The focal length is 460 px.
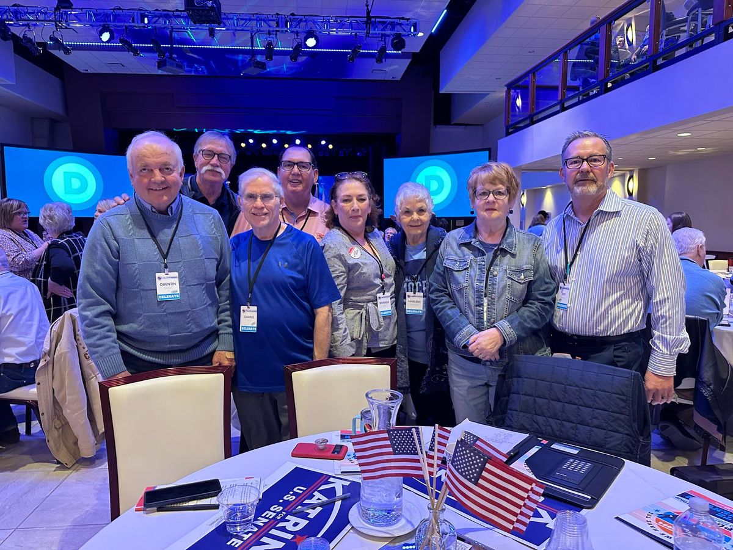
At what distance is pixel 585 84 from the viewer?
6.74 m

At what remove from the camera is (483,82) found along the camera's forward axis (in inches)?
366

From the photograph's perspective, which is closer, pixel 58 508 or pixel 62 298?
pixel 58 508

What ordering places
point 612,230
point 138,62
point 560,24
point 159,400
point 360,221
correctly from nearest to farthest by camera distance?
point 159,400 < point 612,230 < point 360,221 < point 560,24 < point 138,62

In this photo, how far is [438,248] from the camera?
8.66ft

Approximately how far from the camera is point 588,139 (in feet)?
6.95

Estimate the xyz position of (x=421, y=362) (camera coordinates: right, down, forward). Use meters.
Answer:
(0.31, 0.50, 2.62)

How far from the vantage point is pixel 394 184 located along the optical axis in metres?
9.17

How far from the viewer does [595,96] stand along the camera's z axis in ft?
21.1

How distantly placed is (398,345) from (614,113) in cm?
523

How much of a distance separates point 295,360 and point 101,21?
6970mm

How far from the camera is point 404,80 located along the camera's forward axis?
946 centimetres

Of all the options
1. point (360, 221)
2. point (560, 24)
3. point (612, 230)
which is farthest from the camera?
point (560, 24)

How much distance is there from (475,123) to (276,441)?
1176 cm

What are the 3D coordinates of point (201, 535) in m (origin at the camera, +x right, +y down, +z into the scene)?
(-0.39, 0.61, 1.09)

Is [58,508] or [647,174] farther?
[647,174]

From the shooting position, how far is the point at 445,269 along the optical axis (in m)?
2.31

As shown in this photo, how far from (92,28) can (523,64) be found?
7.22 m

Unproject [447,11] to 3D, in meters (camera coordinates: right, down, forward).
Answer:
(1.47, -4.77, 8.38)

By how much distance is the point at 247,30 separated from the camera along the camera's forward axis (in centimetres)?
697

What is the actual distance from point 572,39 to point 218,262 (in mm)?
6785

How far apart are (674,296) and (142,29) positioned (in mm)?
8284
